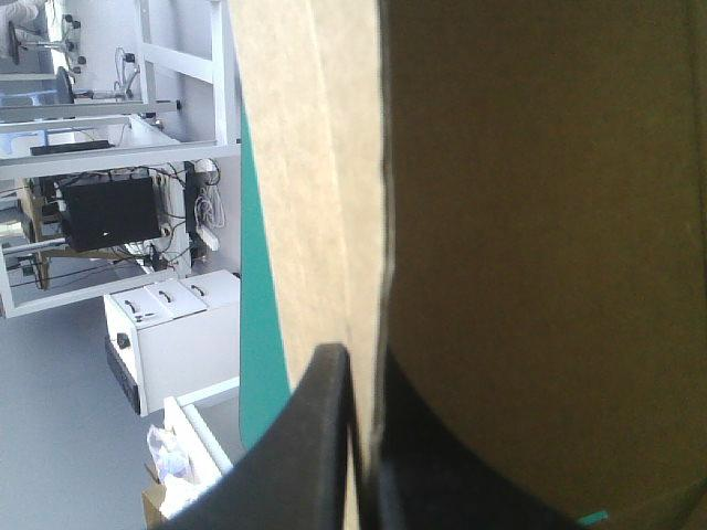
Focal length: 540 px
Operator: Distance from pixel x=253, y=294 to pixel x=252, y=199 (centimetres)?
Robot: 13 cm
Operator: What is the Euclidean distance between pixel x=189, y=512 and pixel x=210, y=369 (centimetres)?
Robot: 343 cm
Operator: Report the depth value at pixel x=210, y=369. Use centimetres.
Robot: 330 cm
